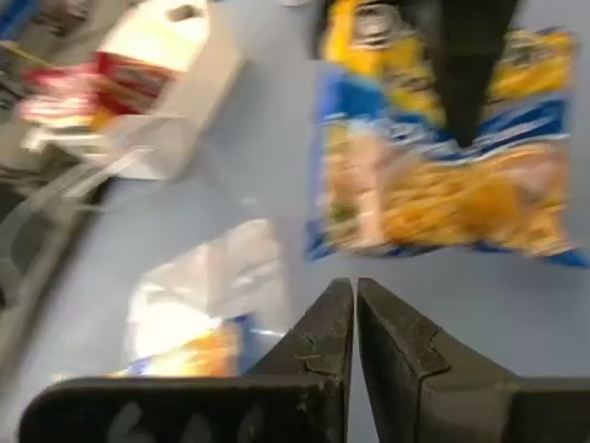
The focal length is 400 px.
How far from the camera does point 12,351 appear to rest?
0.398 m

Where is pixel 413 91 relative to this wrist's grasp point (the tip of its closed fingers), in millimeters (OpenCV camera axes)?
(29, -70, 43)

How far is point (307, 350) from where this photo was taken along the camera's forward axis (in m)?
0.066

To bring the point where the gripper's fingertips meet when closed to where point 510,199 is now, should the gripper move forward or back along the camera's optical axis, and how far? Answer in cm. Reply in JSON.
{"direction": "forward", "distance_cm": 4.6}

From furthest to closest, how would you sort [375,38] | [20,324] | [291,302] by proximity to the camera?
[20,324] > [291,302] > [375,38]

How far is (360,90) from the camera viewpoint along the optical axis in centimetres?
15.2

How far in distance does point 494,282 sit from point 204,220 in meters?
0.239

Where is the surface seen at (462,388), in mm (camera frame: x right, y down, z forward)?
(19, 19, 45)

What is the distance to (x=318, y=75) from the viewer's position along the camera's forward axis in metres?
0.370

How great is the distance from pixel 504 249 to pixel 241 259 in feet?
0.625

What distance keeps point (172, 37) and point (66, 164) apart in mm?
2717

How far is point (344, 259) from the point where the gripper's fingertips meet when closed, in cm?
14.7

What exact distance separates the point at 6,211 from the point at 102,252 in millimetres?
2258

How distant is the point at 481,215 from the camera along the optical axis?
0.156 m

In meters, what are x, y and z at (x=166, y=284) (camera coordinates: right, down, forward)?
(-0.105, 0.052, 0.334)

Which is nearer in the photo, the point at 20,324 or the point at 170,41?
the point at 20,324

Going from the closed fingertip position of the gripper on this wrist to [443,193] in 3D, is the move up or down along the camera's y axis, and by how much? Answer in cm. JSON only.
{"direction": "up", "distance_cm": 3.1}

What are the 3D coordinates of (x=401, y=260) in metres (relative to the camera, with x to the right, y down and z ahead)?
(0.063, 0.023, 0.234)

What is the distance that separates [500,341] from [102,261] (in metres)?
0.364

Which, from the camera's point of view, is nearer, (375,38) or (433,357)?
(433,357)

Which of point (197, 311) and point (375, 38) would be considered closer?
point (375, 38)

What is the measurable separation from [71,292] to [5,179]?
2.951 m

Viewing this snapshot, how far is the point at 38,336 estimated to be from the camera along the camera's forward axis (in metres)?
0.397

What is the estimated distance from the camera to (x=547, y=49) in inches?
5.97

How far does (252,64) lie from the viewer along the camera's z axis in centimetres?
44.6

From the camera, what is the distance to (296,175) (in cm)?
31.9

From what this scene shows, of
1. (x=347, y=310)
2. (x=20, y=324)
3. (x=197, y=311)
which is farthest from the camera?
(x=20, y=324)
